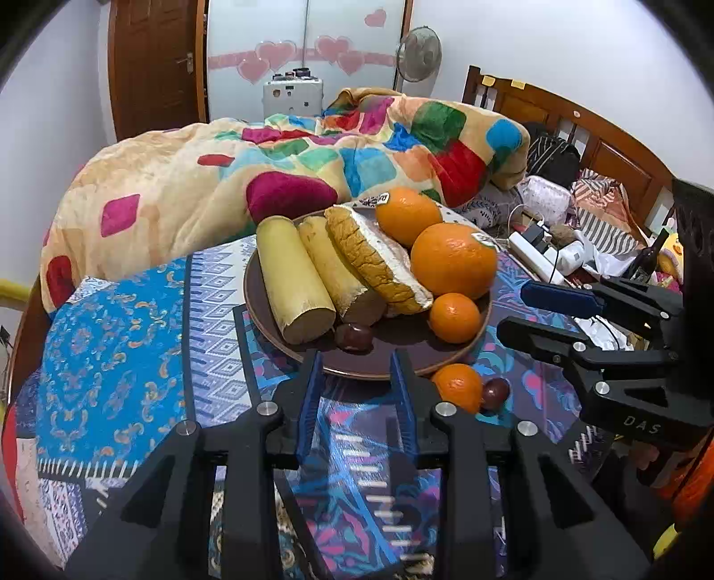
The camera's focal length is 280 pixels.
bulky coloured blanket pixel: [277, 170]
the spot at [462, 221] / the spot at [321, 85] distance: 152.3 cm.
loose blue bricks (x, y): No loose blue bricks in view.
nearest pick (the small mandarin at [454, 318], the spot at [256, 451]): The spot at [256, 451].
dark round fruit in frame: Yes.
